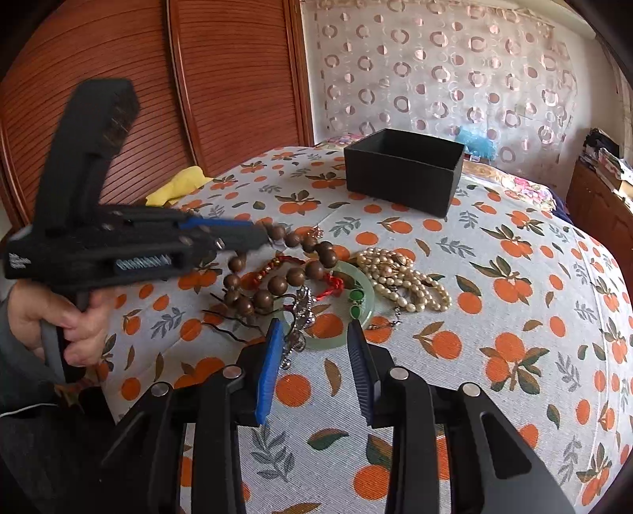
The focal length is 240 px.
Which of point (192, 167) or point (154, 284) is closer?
point (154, 284)

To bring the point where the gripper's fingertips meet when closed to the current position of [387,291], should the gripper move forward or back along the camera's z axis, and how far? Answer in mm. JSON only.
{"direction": "forward", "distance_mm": 40}

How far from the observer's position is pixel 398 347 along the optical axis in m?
0.142

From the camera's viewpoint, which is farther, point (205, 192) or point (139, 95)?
point (139, 95)

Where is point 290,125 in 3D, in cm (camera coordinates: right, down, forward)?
(-13.8, -78.4, 118.8)

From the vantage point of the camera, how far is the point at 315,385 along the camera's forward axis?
13.1cm

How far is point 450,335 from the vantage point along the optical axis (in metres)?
0.141

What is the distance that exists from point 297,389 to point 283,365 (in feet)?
0.059

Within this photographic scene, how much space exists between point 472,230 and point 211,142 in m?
0.968

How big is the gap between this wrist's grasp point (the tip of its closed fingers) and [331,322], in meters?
0.034

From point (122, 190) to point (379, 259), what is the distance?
86.4cm

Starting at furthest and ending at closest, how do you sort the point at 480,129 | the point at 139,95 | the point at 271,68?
the point at 480,129 > the point at 271,68 > the point at 139,95

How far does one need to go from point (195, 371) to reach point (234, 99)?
1080 mm

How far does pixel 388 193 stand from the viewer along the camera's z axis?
0.852ft

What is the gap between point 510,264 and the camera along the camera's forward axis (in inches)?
6.90

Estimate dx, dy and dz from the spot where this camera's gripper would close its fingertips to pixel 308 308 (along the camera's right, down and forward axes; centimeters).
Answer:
(-0.5, -1.1, 1.7)

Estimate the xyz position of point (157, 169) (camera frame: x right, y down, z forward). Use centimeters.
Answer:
(-57.8, -35.5, 70.5)

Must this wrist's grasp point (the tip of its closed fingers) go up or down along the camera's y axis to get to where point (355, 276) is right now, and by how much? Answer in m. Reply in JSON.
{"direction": "up", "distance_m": 0.030}

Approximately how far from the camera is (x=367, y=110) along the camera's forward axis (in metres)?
1.793

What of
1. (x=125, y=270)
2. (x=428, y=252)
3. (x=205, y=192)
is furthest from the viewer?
(x=205, y=192)

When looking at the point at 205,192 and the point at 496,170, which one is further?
the point at 496,170

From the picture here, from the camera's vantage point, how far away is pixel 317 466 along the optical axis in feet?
0.315

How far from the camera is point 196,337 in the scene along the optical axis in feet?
0.534

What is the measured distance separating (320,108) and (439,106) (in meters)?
1.109

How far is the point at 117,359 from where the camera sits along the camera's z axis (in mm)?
146

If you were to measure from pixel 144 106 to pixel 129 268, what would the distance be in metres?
0.886

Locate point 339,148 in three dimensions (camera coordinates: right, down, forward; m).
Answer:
(0.133, -0.653, 1.227)
